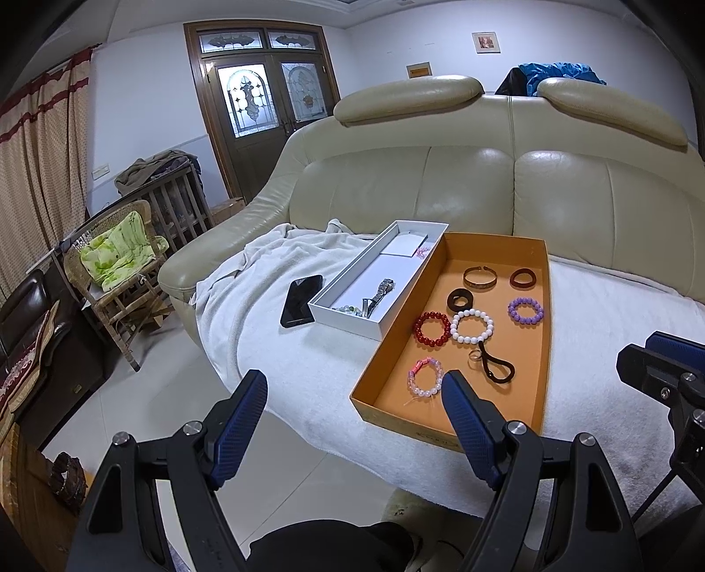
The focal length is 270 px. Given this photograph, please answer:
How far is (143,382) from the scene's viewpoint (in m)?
1.038

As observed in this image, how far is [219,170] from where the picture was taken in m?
2.363

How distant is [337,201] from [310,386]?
22.61 inches

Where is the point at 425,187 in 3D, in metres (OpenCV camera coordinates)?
(0.185, -0.289, 0.622)

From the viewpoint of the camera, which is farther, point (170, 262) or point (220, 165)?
point (220, 165)

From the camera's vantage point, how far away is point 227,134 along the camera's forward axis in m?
2.301

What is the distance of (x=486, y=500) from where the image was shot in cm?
20.8

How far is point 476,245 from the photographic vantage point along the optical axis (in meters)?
0.460

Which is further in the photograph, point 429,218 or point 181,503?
point 429,218

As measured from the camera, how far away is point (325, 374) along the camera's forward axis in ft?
1.264

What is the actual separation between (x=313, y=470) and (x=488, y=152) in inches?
39.65

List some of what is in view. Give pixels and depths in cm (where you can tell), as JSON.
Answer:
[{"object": "black phone", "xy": [302, 299]}, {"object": "metal watch", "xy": [381, 291], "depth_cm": 47.5}, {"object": "long white box", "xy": [353, 282], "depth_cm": 52.7}]

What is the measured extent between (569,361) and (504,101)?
720 mm

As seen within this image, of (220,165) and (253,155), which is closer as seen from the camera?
(220,165)

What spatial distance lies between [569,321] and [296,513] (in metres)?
0.772

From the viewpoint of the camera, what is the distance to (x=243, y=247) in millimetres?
806

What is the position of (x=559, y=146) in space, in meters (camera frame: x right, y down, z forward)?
(0.539, -0.403, 0.458)

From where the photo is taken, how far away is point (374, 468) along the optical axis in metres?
0.308
